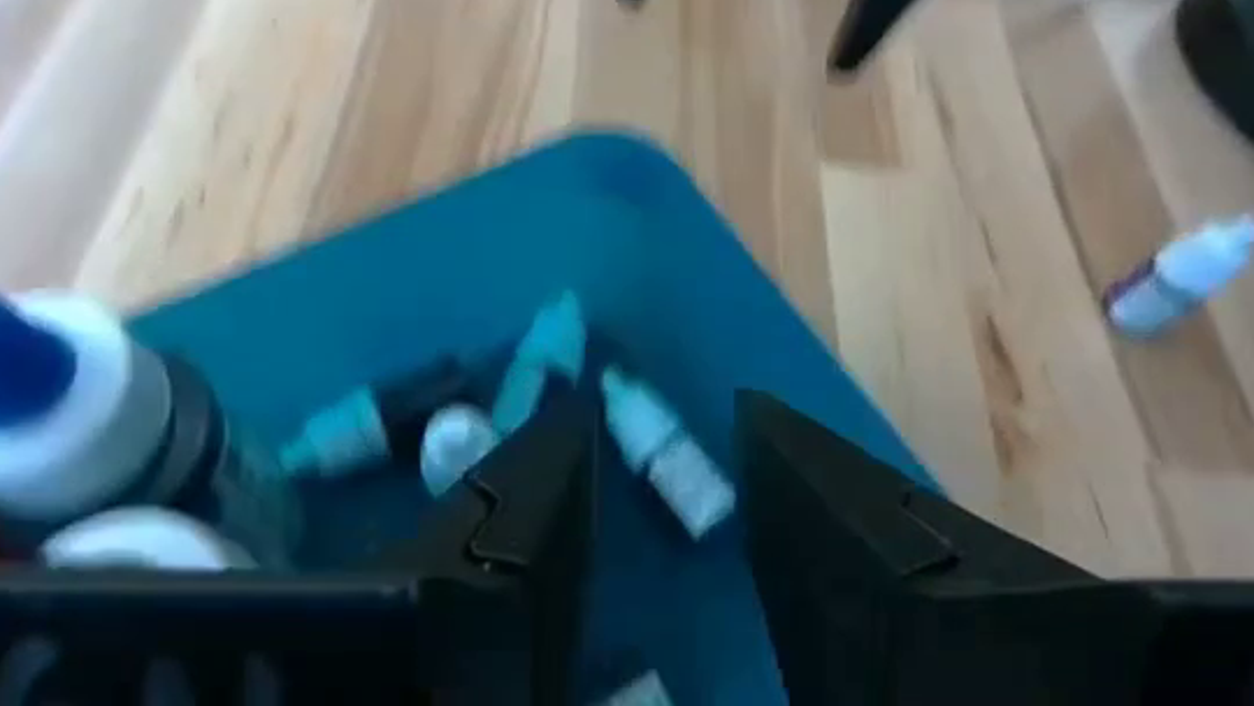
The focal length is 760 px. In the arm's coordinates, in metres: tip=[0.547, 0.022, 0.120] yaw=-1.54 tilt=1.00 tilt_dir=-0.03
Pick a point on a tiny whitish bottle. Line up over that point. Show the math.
Tiny whitish bottle: pixel (662, 470)
Where the gripper would land: (616, 602)
Error right in the picture ≈ 0.009 m
Error up in the picture ≈ 0.026 m
Picture right, in the arm's axes = (cos(yaw), sin(yaw)) = (cos(-1.54), sin(-1.54)) = (0.031, -1.000)
Picture up, in the arm's axes = (-sin(yaw), cos(yaw)) = (1.000, 0.031)
Move = error right * picture right + error up * picture up = 0.009 * (0.031, -1.000) + 0.026 * (1.000, 0.031) = (0.026, -0.008) m
New position = tip + move = (0.547, 0.022) + (0.026, -0.008) = (0.573, 0.014) m
Length of the move = sqrt(0.026^2 + (-0.008)^2) = 0.027 m
Lined up before the move (within 0.02 m)? 0.027 >= 0.02, so no
